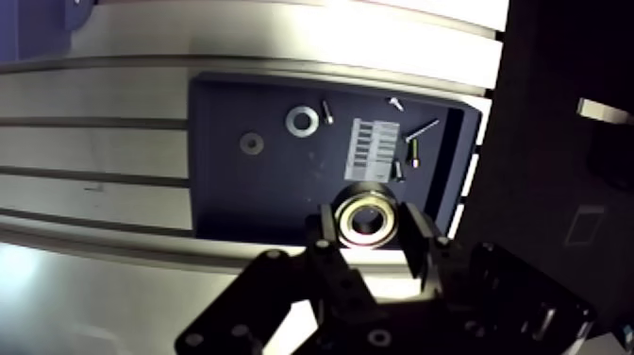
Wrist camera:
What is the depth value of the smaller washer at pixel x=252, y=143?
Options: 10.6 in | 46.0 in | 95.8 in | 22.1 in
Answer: 10.6 in
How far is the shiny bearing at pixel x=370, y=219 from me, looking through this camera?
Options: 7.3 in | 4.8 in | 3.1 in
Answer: 7.3 in
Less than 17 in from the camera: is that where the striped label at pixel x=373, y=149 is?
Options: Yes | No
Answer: Yes
